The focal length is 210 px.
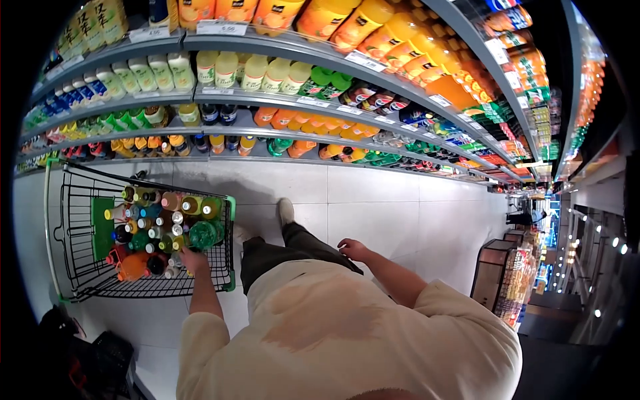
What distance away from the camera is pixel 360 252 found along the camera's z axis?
0.656 metres

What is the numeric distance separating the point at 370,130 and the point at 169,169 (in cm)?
126.0

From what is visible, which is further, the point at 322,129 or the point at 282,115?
the point at 322,129

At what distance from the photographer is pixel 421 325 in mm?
220

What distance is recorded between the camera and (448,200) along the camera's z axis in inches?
94.52

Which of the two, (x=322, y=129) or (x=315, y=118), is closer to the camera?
(x=315, y=118)

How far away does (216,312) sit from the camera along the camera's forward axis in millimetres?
423

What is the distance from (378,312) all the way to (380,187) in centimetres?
167.7

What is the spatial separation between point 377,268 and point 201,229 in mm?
602

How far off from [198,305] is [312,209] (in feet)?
4.655

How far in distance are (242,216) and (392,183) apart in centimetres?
138.3

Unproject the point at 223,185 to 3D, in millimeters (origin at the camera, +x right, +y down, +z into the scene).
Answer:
(-725, -108, 1291)

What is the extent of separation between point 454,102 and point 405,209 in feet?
4.669

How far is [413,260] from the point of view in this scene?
2082 mm

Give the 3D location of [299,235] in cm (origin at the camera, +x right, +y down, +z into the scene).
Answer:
(-15.1, 17.9, 105.5)

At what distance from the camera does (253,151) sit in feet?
4.142

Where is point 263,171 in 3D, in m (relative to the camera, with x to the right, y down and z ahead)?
(-0.450, -0.205, 1.371)

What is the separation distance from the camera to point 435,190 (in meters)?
2.257

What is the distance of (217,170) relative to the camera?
123.8cm

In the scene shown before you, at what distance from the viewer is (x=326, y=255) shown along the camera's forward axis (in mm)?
722
